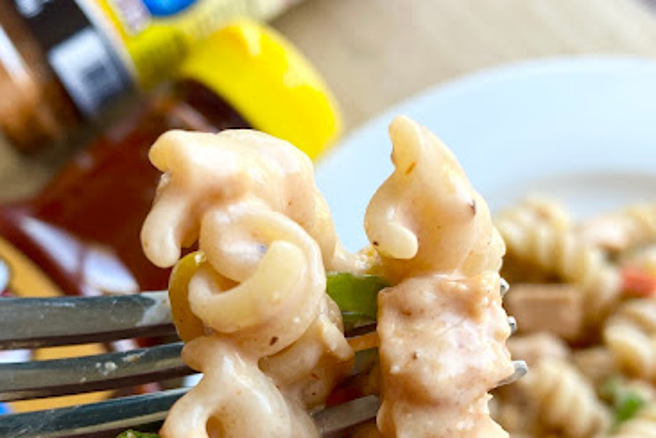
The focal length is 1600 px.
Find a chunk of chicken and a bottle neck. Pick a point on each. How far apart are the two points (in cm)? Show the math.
Chunk of chicken: at (547, 309), depth ~ 44.5 cm
Bottle neck: at (110, 198), depth ~ 42.9 cm
Difference in the image plane ~ 12.3 cm
Depth difference = 44.5 - 42.9 = 1.6 cm
Distance = sqrt(difference in the image plane**2 + depth difference**2) = sqrt(12.3**2 + 1.6**2) = 12.4 cm
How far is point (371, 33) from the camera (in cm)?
48.8
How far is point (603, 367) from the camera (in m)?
0.446
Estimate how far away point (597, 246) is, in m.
0.454
